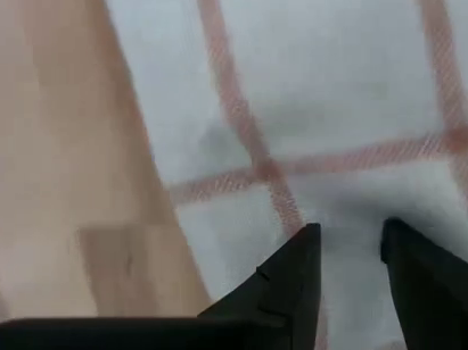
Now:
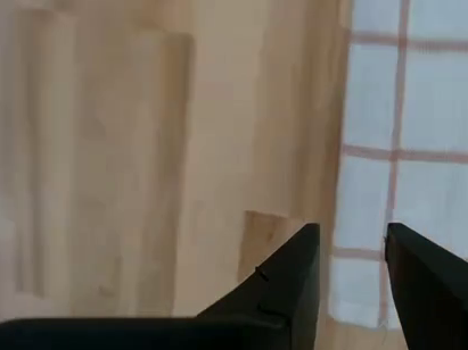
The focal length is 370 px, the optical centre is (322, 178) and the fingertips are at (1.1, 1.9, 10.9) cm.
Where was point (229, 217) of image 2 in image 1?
[57, 239]
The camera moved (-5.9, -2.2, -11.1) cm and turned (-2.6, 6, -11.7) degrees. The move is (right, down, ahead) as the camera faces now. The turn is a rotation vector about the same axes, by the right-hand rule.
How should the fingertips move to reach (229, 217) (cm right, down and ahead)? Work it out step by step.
In image 1: (57, 239)
Lens distortion: small
With the camera's turn undone = (57, 239) rotated by (2.6, -6, 11.7) degrees = (-11, 163)
Parallax in x = -11 - 229 = -240 px
Pixels from centre = -11 - 322 = -333 px
Depth = (focal length * move right - pixels from centre * move ahead) / parallax = (370 * (-5.9) - (-333) * (-11.1)) / (-240) = (-2183 - 3696.3) / (-240) = -5879.3 / (-240) = 24.5 cm
Right of the camera = (x - centre x) * depth / focal length = (229 - 322) * 24.5 / 370 = -6.2 cm
Down from the camera = (y - centre y) * depth / focal length = (217 - 178) * 24.5 / 370 = 2.6 cm
From the fingertips = (right, down, depth) - fingertips = (-6.2, 2.6, 24.5) - (1.1, 1.9, 10.9) = (-7.3, 0.7, 13.6) cm
Between the fingers? no
